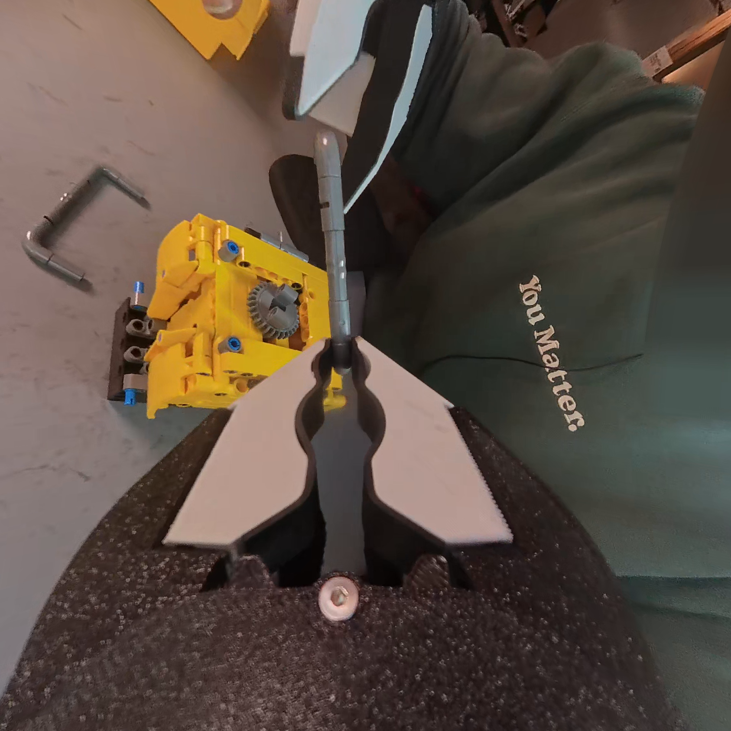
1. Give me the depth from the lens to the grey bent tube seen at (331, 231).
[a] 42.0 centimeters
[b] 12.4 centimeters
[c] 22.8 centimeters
b
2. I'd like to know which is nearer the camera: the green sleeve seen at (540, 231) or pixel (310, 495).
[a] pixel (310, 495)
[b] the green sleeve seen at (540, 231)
a
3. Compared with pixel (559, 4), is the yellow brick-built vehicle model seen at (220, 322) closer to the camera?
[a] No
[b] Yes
b
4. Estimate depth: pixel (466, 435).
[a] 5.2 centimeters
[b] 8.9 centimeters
b
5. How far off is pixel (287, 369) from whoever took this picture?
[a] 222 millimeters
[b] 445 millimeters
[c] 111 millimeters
c
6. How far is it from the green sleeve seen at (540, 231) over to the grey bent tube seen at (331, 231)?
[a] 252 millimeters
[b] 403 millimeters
a
